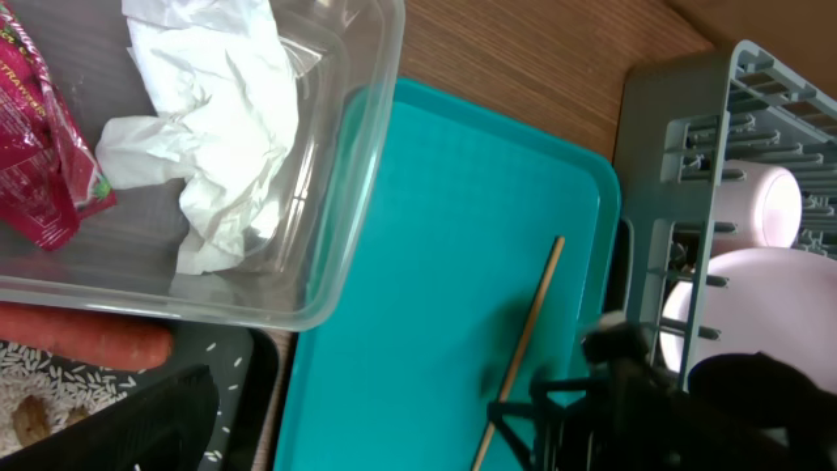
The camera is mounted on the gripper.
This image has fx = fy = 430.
Report the depth value at the red wrapper at 56,191.
Options: 43.3 cm | 87.5 cm | 10.6 cm | 21.5 cm
Answer: 21.5 cm
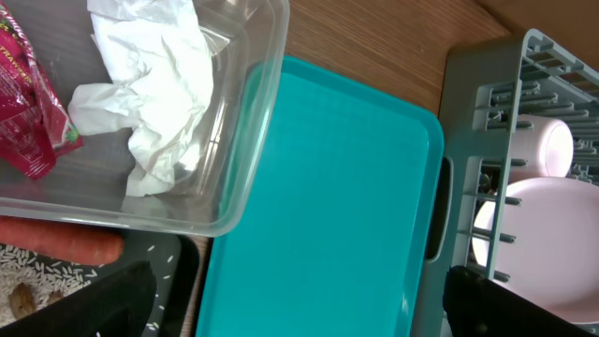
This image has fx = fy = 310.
Report the depth value at the red wrapper at 38,131.
Options: 46.3 cm | 21.5 cm
Answer: 21.5 cm
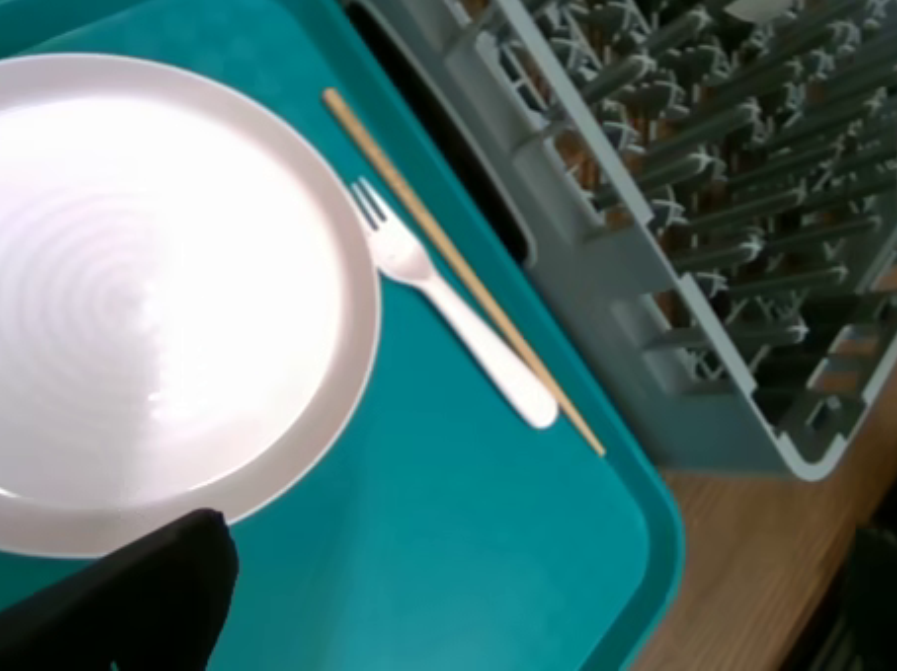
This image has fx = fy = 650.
Report the depth value at the thin wooden stick at 348,119.
Options: 9.6 cm | 30.2 cm | 17.0 cm
Answer: 30.2 cm
